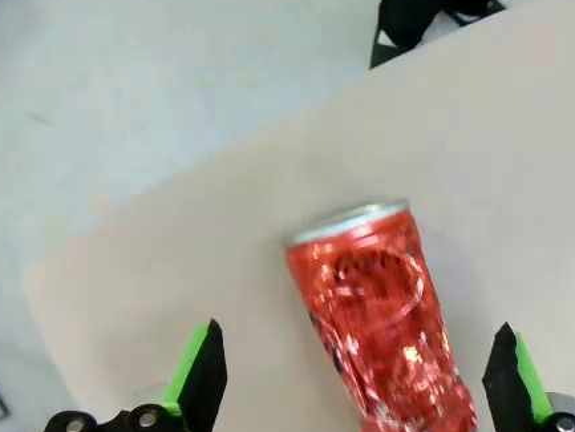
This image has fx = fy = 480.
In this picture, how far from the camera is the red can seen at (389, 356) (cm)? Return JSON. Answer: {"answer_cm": 15.9}
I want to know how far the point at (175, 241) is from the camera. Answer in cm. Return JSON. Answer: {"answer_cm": 21.3}
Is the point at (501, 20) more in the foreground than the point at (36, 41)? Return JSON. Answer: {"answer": true}
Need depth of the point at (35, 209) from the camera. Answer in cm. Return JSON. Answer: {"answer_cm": 113.2}
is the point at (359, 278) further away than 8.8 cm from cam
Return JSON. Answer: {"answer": true}
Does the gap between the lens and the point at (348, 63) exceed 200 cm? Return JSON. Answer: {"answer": false}
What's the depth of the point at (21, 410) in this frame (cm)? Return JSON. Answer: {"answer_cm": 113.3}
